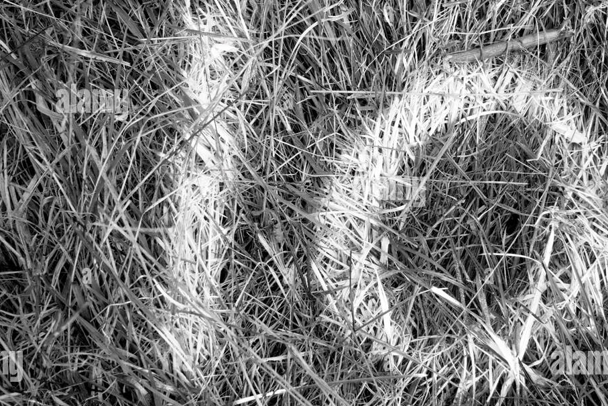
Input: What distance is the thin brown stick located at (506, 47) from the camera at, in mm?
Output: Approximately 491mm.
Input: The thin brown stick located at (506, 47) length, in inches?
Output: Roughly 3.5in.
